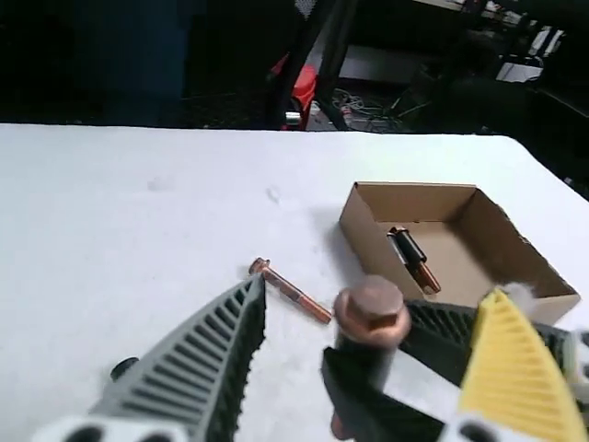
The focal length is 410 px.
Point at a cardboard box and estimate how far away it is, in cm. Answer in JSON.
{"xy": [471, 243], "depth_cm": 43.6}
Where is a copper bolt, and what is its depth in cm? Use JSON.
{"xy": [304, 299], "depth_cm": 31.4}
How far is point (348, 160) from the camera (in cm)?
50.5
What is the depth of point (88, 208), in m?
0.345
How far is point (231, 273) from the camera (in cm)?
32.7
